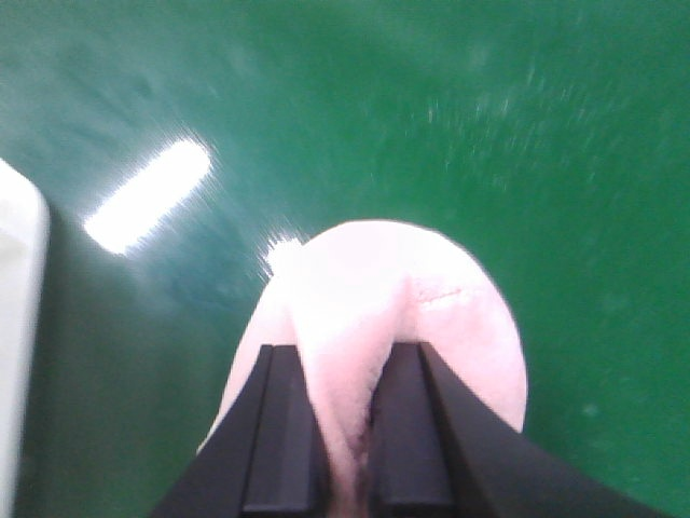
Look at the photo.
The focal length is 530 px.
- the surface at [120, 253] depth: 9 in
- the surface at [10, 124] depth: 10 in
- the surface at [562, 426] depth: 8 in
- the surface at [230, 236] depth: 9 in
- the surface at [252, 220] depth: 9 in
